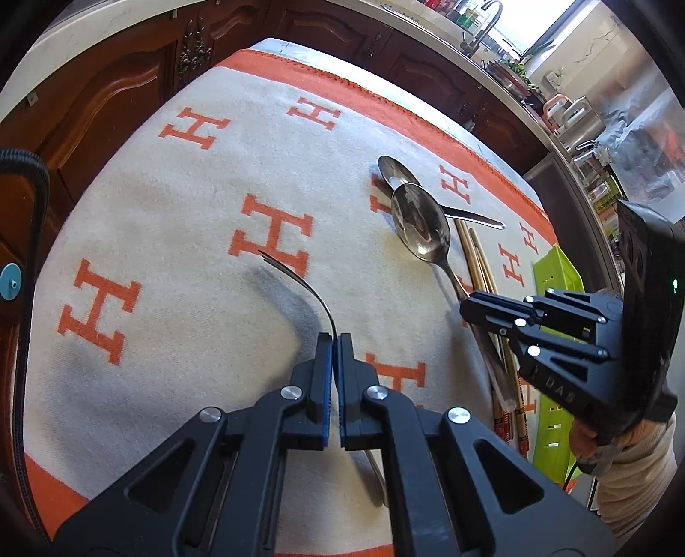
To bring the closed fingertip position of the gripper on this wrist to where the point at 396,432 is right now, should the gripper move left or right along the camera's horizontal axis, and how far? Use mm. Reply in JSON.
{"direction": "right", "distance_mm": 17}

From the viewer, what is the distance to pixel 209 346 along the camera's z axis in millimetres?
114

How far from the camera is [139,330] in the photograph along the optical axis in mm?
101

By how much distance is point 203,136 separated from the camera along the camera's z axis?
16.3cm

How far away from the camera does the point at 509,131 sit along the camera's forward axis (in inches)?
28.42

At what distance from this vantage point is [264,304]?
0.135 m

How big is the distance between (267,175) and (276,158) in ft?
0.069

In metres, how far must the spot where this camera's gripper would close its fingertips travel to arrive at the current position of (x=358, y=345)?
0.023

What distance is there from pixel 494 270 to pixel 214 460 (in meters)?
0.278

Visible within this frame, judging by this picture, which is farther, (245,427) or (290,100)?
(290,100)

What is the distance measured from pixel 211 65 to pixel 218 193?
0.465 metres

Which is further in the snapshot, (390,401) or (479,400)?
(479,400)

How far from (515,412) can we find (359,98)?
0.383 m

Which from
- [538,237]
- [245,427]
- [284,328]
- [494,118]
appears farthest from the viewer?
[494,118]

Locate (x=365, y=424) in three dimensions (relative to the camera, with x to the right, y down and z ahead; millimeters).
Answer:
(9, 48, 71)

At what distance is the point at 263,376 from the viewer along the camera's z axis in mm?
119

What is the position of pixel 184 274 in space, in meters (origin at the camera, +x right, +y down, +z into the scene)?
(-0.080, 0.003, 0.123)

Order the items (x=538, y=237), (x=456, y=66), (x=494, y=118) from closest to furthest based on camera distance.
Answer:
(x=538, y=237) → (x=456, y=66) → (x=494, y=118)

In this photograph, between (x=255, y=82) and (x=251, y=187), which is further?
(x=255, y=82)

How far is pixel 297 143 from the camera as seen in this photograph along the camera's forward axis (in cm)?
19.7

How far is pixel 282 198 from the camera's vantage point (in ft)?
0.550

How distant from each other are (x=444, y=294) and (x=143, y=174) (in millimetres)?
235

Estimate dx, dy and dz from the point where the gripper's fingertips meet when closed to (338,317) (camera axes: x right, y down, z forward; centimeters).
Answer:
(0.2, -0.7, 1.8)

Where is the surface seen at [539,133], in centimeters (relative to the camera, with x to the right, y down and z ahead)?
(77.5, -51.5, 67.2)

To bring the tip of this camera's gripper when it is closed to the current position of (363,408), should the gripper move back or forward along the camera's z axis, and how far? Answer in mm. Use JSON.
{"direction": "back", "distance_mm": 53}

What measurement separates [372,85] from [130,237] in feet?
1.227

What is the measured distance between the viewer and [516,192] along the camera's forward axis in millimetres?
385
